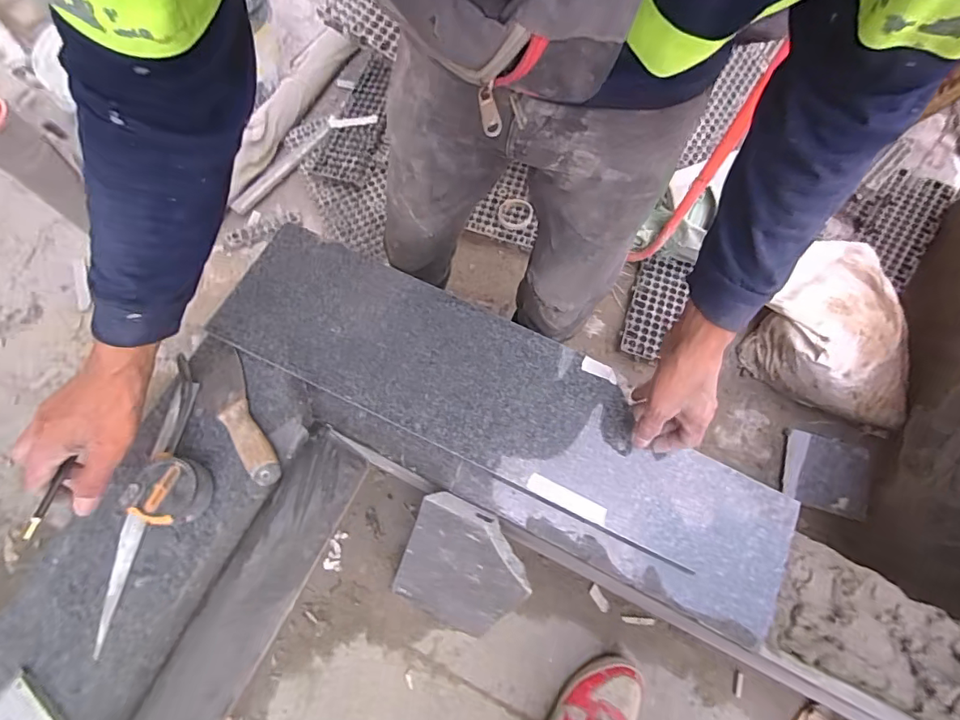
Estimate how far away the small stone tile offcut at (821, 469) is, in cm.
112.4
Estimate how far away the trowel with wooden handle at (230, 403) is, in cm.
55.4
